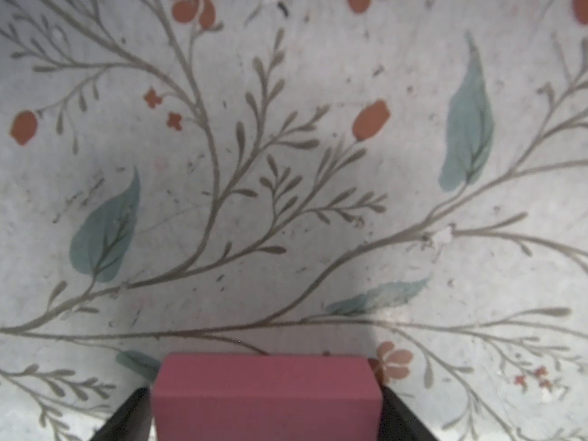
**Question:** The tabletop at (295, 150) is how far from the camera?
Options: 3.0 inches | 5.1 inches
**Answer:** 3.0 inches

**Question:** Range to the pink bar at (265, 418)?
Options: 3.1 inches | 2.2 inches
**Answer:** 3.1 inches

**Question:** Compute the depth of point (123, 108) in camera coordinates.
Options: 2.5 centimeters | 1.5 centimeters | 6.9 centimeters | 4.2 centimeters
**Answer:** 6.9 centimeters

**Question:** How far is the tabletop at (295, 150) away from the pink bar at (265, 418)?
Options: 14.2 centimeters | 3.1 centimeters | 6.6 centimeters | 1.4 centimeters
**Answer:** 6.6 centimeters

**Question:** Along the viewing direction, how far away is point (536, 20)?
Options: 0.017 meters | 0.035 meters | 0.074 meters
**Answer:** 0.074 meters

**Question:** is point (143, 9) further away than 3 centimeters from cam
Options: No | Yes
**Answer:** Yes

